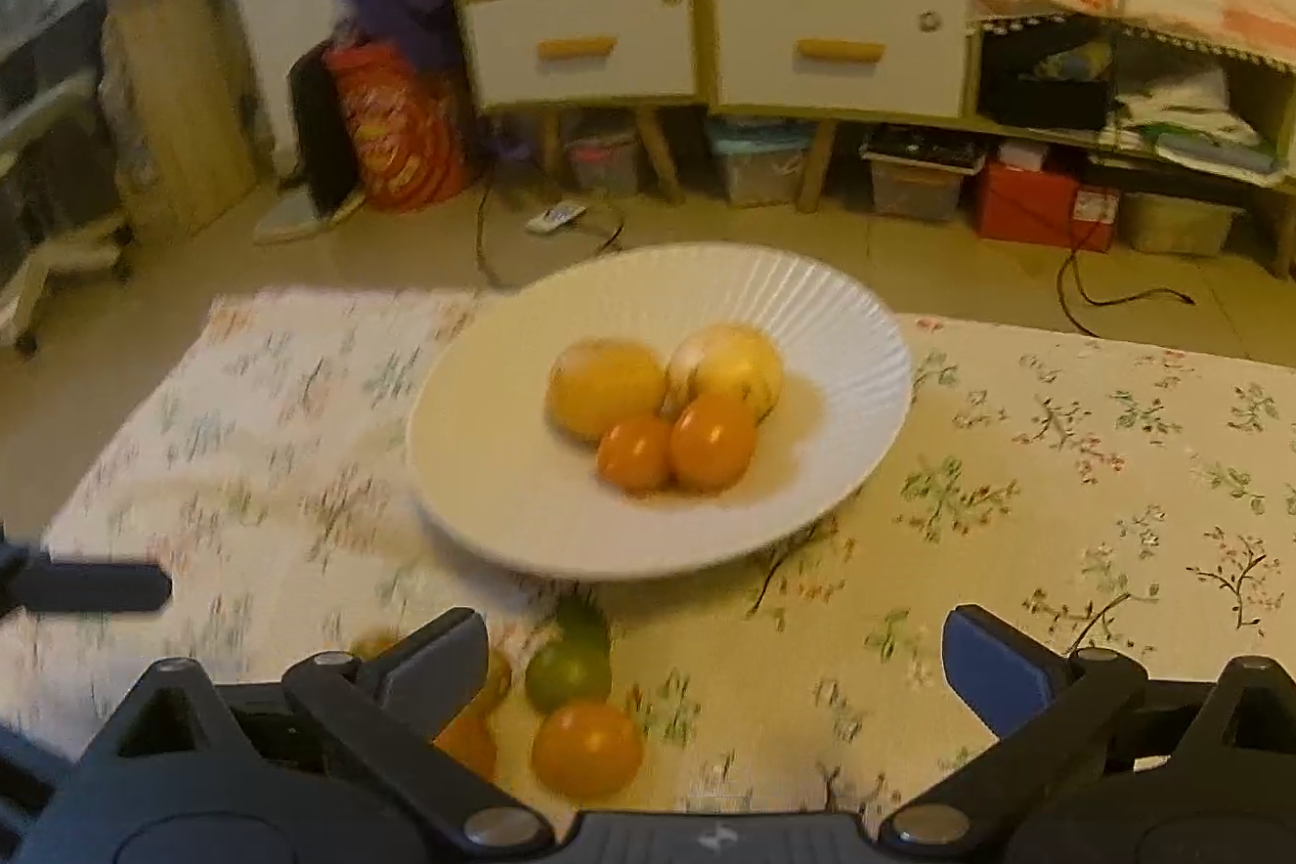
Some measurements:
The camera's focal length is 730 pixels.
The white plate located at (496,475) is at a depth of 28.4cm.
A gripper closing on the yellow fruit located at (604,383) needs an opening of about 5.0cm.
Width-wise, the orange fruit located at (712,436) comes in at 3.2cm.
In camera coordinates, the flowered cloth located at (1180,511) has a depth of 27.4cm.
The flowered cloth located at (1180,511) and the orange fruit located at (712,436) are 20.9cm apart.
